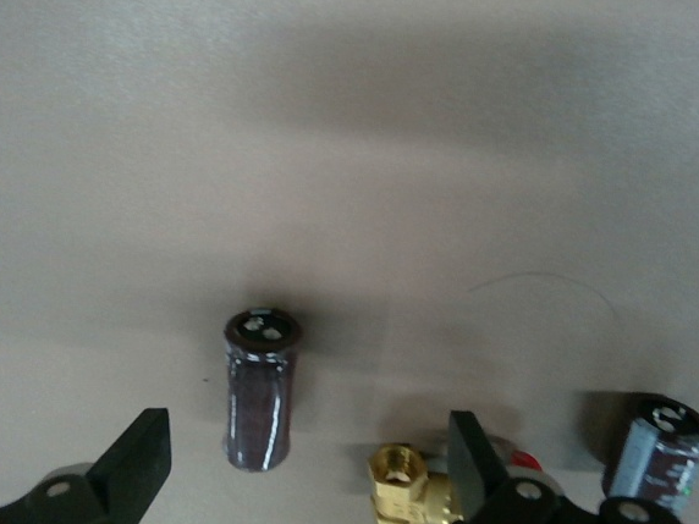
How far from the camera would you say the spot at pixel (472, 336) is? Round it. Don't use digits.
Twenty centimetres
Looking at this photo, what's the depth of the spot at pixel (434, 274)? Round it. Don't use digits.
Nineteen centimetres
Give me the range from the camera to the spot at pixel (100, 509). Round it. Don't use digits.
Nine centimetres
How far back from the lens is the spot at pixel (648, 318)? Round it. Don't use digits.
Nineteen centimetres
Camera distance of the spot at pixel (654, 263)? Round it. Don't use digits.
Eighteen centimetres
